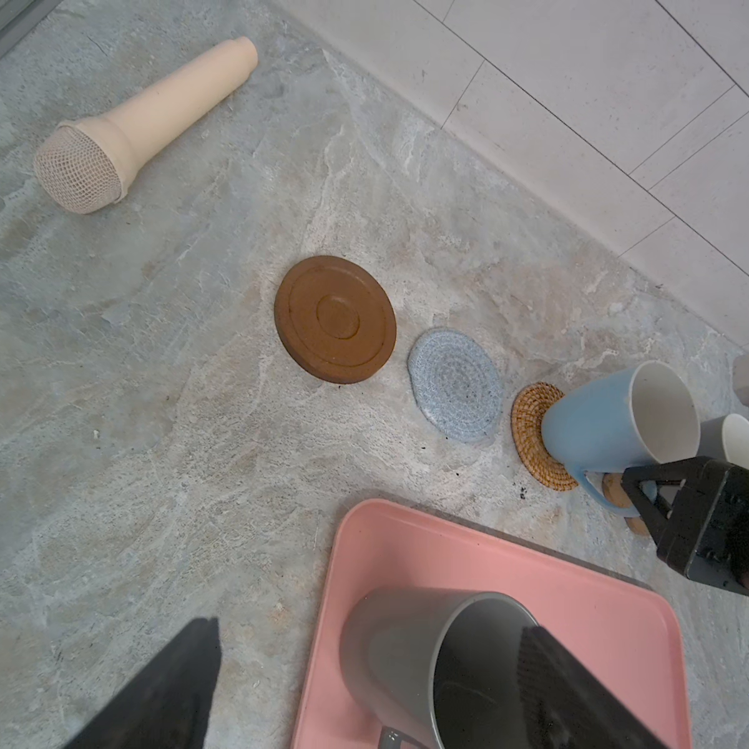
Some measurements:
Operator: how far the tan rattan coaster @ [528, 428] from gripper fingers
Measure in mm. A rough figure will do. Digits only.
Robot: 359
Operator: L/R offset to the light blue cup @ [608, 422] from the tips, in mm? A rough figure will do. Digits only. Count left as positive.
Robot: -192
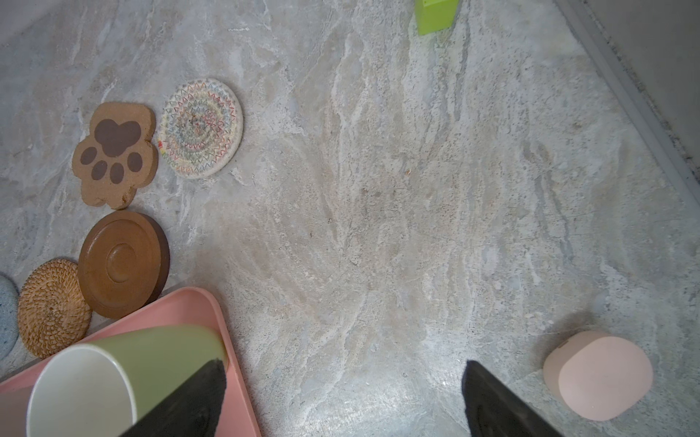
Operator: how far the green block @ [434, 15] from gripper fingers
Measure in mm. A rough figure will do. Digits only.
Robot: 281
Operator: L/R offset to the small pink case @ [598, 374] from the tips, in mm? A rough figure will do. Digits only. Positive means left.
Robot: -179
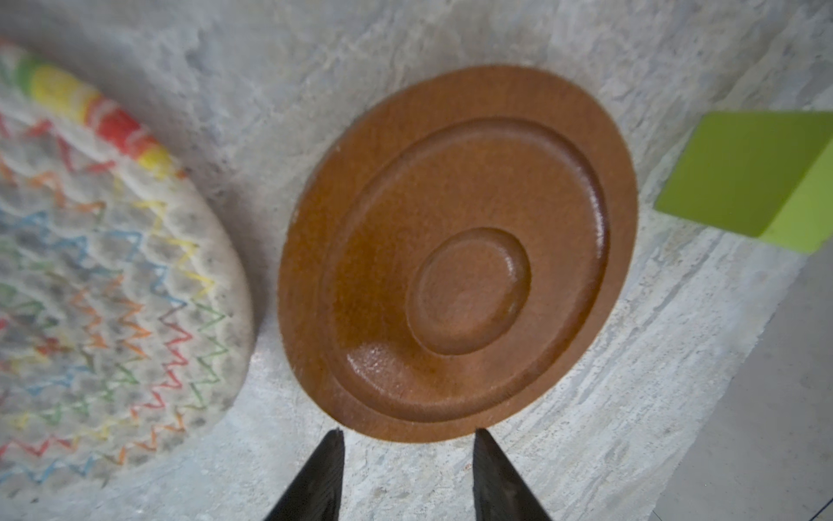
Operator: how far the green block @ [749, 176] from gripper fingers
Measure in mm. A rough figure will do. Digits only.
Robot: 125
